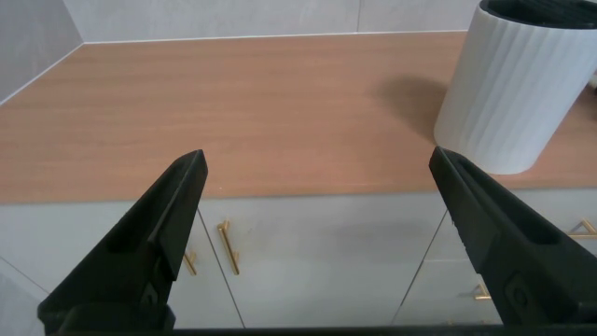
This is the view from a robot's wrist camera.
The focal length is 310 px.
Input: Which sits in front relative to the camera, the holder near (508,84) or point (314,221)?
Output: the holder near (508,84)
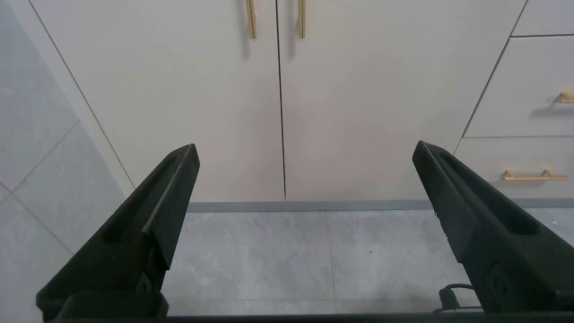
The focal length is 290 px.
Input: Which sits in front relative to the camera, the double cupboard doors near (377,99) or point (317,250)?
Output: the double cupboard doors near (377,99)
